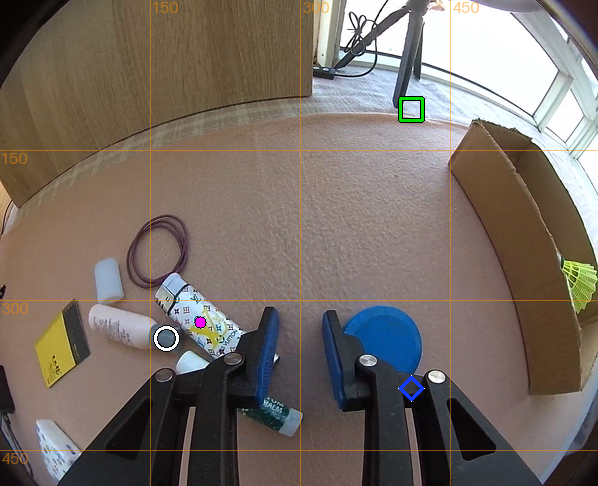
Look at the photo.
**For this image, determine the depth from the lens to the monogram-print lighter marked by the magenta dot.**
roughly 113 mm

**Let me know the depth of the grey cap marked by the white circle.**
roughly 103 mm

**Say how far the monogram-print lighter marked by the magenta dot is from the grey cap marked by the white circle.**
roughly 22 mm

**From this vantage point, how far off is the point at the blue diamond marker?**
roughly 62 mm

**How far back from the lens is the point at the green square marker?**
roughly 239 mm

